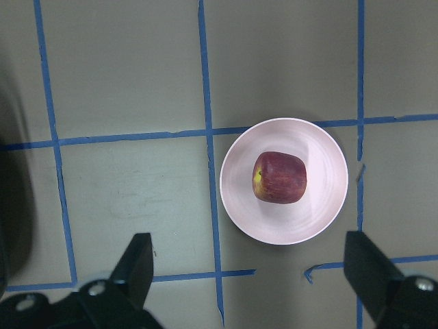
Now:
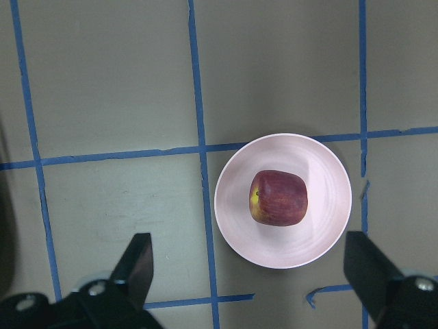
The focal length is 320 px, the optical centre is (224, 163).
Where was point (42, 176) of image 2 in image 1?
[60, 155]
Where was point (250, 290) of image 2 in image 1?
[252, 265]
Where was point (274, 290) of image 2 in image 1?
[275, 266]
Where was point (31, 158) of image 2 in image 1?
[49, 138]
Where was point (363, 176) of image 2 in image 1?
[359, 160]
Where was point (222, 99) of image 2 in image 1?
[228, 86]
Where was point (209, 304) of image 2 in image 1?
[214, 278]
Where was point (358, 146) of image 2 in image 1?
[355, 131]
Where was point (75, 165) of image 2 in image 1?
[90, 146]
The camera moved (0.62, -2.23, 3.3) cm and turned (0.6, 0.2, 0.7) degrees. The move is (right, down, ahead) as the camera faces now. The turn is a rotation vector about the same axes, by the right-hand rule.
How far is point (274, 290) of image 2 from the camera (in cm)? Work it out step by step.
Match in image 1: (275, 266)
Lens distortion: small
Without the rotation = (275, 266) rotated by (-0.6, -0.2, -0.7) degrees = (275, 269)
Disparity in y = 269 - 290 = -21 px
Pixels from centre = 269 - 163 = 106 px
Depth = (focal length × move down - pixels from centre × move ahead) / disparity = (320 × (-2.23) - 106 × 3.3) / (-21) = (-713.6 - 349.8) / (-21) = -1063.4 / (-21) = 50.6 cm
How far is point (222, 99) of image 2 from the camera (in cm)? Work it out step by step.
Match in image 1: (228, 86)
Lens distortion: small
Without the rotation = (228, 86) rotated by (-0.6, -0.2, -0.7) degrees = (226, 90)
Disparity in y = 90 - 99 = -9 px, too small to triangulate
Depth by eye ≈ 46.3 cm
